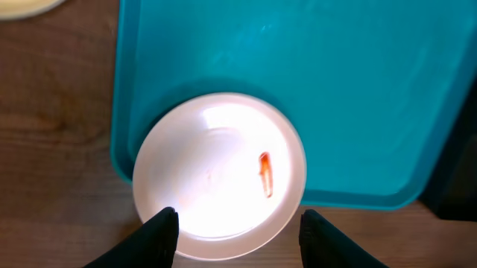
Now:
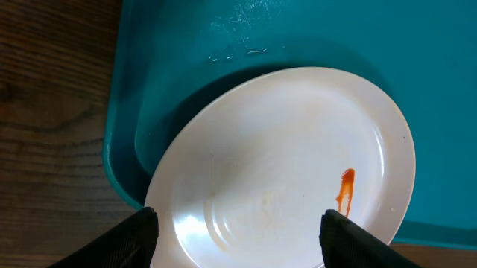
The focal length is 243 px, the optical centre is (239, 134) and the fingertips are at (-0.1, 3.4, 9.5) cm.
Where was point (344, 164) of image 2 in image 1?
[260, 150]
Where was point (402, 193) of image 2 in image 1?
[300, 168]
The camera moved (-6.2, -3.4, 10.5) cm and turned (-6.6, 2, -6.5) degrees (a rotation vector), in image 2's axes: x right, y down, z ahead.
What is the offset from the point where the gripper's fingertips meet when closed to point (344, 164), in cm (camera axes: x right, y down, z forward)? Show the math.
Same point in image 1: (260, 150)
Lens distortion: small
Corrected for the turn = (260, 150) rotated by (6.6, -2, 6.5) degrees = (251, 124)
Shift in x = 251 - 344 = -93 px
Pixels from centre = 251 - 239 = 12 px
Depth = (focal length × move right - pixels from centre × move ahead) / shift = (243 × (-6.2) - 12 × 10.5) / (-93) = (-1506.6 - 126) / (-93) = -1632.6 / (-93) = 17.6 cm
Right of the camera = (x - centre x) × depth / focal length = (344 - 239) × 17.6 / 243 = 7.6 cm
Down from the camera = (y - centre y) × depth / focal length = (164 - 134) × 17.6 / 243 = 2.2 cm
From the fingertips = (right, down, depth) - fingertips = (7.6, 2.2, 17.6) - (-0.1, 3.4, 9.5) = (7.7, -1.2, 8.1) cm
If I closed now, would that point be between the fingertips? no
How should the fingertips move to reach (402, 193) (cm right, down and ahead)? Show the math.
Same point in image 1: (300, 168)
Lens distortion: small
Corrected for the turn = (300, 168) rotated by (6.6, -2, 6.5) degrees = (288, 146)
Shift in x = 288 - 402 = -114 px
Pixels from centre = 288 - 239 = 49 px
Depth = (focal length × move right - pixels from centre × move ahead) / shift = (243 × (-6.2) - 49 × 10.5) / (-114) = (-1506.6 - 514.5) / (-114) = -2021.1 / (-114) = 17.7 cm
Right of the camera ≈ 12.1 cm
Down from the camera ≈ 4.4 cm
From the fingertips = (right, down, depth) - fingertips = (12.1, 4.4, 17.7) - (-0.1, 3.4, 9.5) = (12.2, 1.0, 8.2) cm
If I closed now, would that point be between the fingertips? no
